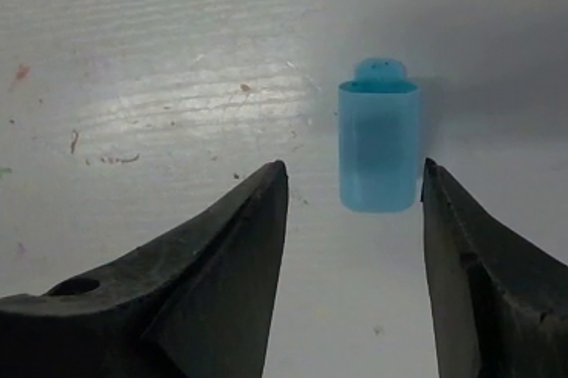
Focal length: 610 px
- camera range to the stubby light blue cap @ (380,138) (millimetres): 176
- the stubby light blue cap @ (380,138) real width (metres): 0.024
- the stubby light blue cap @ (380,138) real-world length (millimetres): 47
